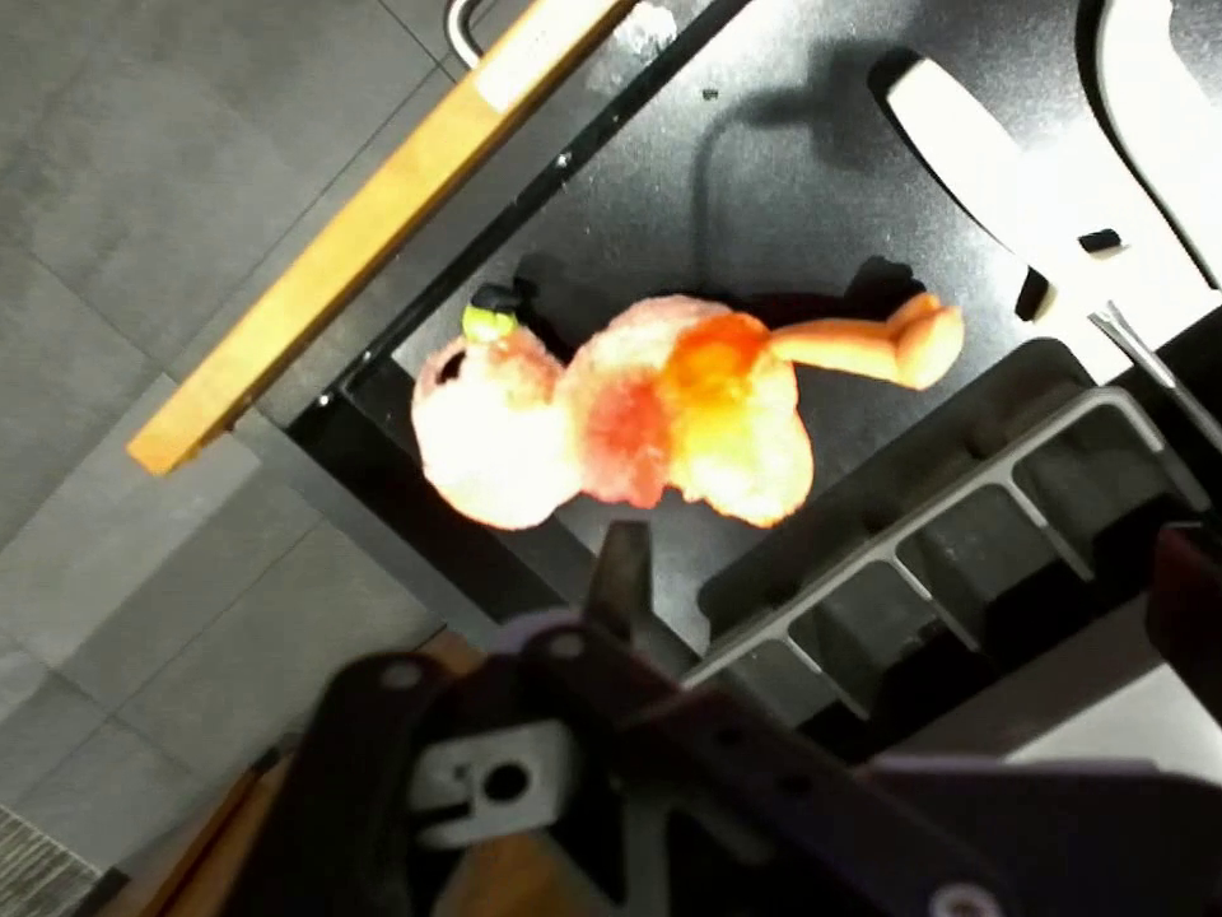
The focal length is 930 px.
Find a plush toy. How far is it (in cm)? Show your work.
Location: (666, 412)
Edge pixels: (686, 498), (688, 297)
Size in pixels = sqrt((688 - 686)^2 + (498 - 297)^2) = 201 px
True size ≈ 8.5 cm
Distance from the camera = focal length * true size / size in pixels = 930 * 8.5 / 201 = 39.3 cm
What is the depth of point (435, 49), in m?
1.150
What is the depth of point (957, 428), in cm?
44.5
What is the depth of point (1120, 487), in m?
0.427
